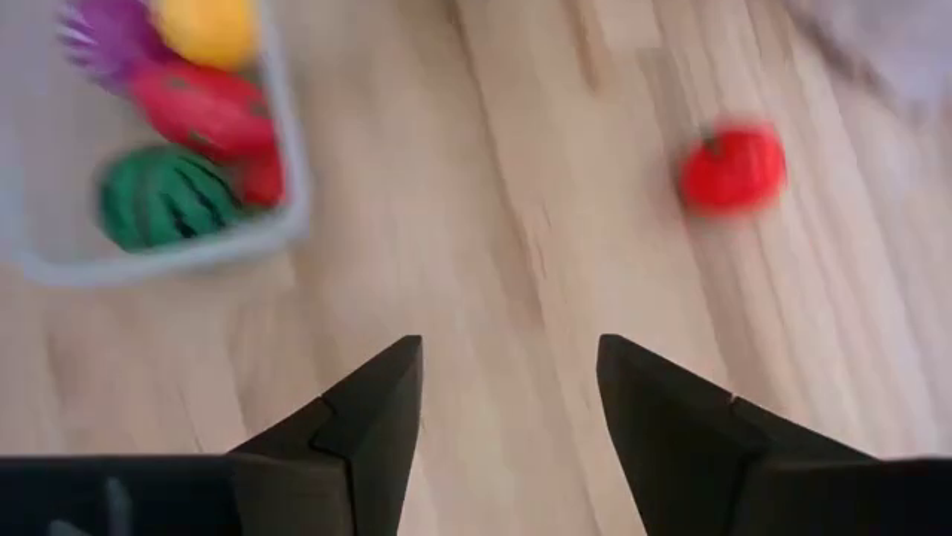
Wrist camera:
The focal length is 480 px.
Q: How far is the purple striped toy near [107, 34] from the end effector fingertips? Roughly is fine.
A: Around 27 centimeters, I'd say.
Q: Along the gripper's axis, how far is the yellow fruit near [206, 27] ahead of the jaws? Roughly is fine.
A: Roughly 15 centimeters ahead of the tips.
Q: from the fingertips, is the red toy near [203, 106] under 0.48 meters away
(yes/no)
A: yes
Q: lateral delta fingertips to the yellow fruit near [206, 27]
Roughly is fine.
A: Probably 14 centimeters to the left.
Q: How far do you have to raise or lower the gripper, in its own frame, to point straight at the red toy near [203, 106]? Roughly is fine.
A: Shift 5 centimeters up.
